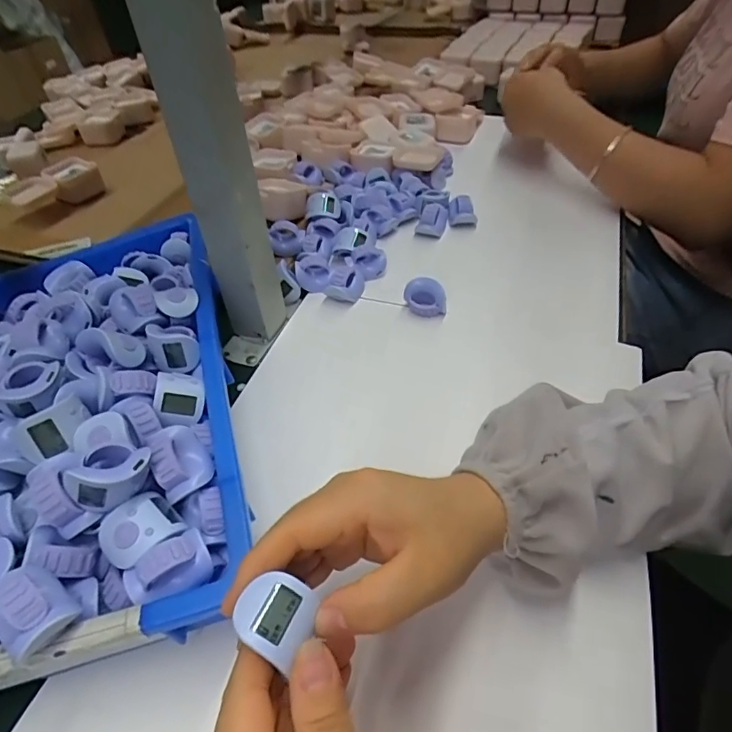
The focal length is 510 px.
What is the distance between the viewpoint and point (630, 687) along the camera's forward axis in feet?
0.94

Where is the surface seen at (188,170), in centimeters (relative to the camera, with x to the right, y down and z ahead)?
(-12.6, -13.9, 36.0)

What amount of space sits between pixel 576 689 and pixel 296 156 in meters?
0.62

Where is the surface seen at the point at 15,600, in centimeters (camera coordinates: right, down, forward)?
(-15.1, 10.1, 21.8)

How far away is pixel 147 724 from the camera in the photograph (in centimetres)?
26.9

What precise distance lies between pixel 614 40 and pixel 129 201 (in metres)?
1.07

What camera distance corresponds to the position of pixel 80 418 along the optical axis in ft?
0.96

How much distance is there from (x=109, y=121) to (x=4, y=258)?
33.3cm

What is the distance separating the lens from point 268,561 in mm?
214

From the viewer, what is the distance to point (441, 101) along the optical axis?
0.79 metres

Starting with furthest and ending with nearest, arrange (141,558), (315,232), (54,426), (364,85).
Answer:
1. (364,85)
2. (315,232)
3. (54,426)
4. (141,558)

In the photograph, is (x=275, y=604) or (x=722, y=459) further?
(x=722, y=459)

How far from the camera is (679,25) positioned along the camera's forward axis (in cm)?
73.8

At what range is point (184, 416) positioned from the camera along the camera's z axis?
32.6 centimetres

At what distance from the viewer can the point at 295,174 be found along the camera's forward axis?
621mm

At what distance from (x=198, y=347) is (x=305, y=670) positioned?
0.23 metres

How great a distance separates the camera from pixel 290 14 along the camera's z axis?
1.32 metres

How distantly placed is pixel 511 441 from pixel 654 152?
16.66 inches

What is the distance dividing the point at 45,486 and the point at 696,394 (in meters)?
0.37

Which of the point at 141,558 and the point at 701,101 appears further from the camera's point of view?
the point at 701,101

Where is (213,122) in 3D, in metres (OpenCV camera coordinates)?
(-0.101, -0.162, 0.337)

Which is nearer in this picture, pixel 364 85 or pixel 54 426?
pixel 54 426

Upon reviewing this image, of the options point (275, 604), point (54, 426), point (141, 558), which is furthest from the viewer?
point (54, 426)
